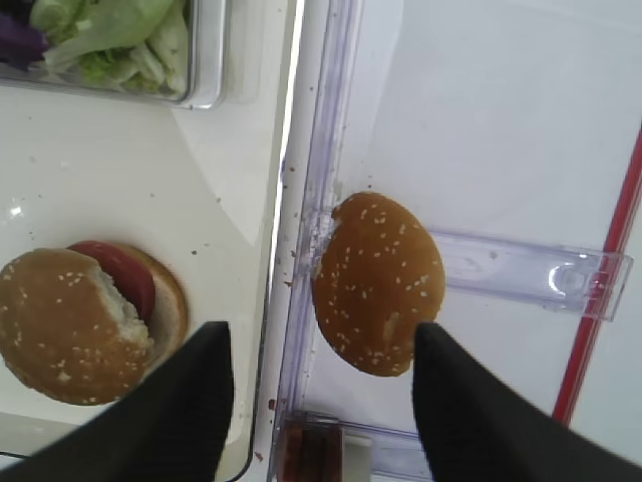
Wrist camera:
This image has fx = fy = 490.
fingertips to the assembled burger near 84,321 along approach axis	106 mm
the assembled burger near 84,321 left-right relation to gripper	left
